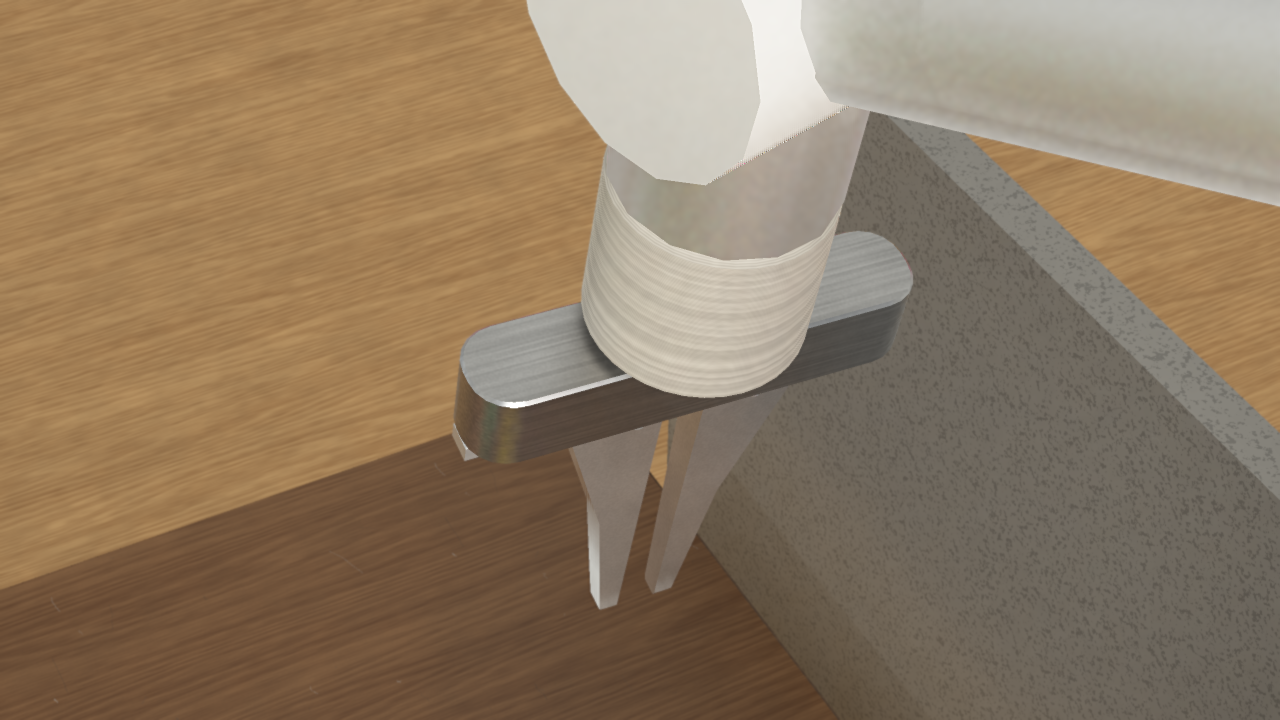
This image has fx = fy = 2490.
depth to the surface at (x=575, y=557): 108.7 centimetres
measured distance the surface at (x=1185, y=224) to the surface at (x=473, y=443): 216.4 centimetres
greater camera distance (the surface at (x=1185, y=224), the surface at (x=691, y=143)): The surface at (x=1185, y=224)
